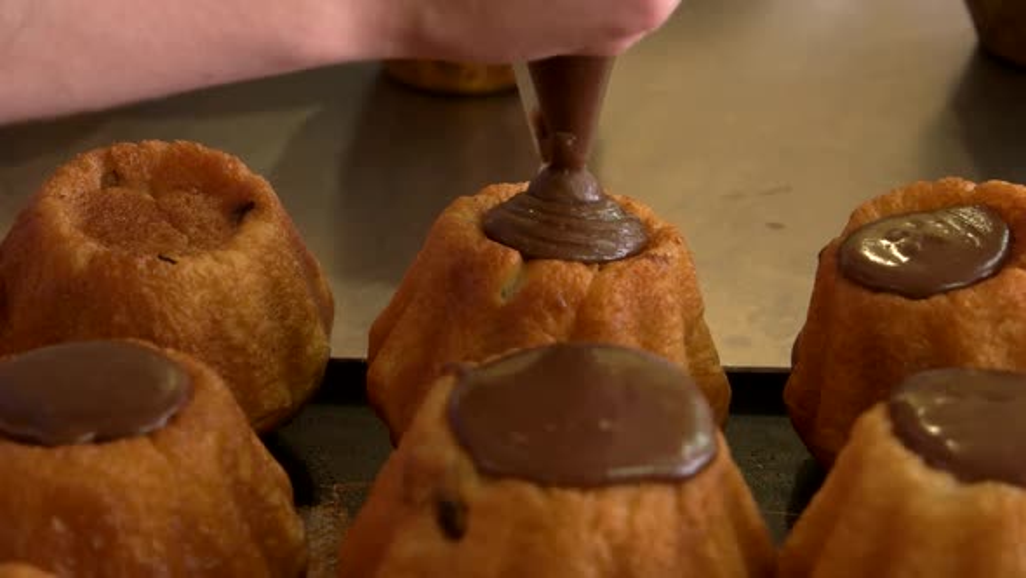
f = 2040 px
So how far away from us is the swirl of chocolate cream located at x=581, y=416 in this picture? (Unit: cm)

about 39.8 cm

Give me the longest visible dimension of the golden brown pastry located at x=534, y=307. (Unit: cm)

about 7.6 cm

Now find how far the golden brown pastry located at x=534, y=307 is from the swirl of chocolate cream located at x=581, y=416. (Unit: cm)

about 8.0 cm

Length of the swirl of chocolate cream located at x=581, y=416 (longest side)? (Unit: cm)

about 5.2 cm

